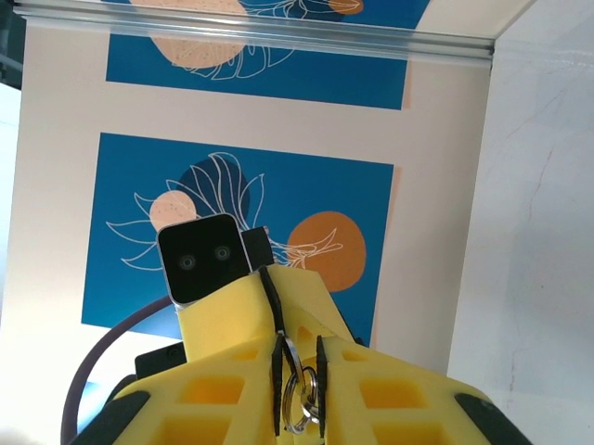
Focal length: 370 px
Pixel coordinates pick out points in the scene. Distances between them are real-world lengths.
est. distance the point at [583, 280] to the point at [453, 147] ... 0.418 m
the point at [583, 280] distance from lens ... 0.345 m
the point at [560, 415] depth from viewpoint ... 0.353 m
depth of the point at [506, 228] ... 0.505 m
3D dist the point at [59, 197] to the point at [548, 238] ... 0.889 m
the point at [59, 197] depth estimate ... 0.789 m
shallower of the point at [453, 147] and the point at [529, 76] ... The point at [529, 76]
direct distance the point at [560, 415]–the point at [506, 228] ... 0.239 m
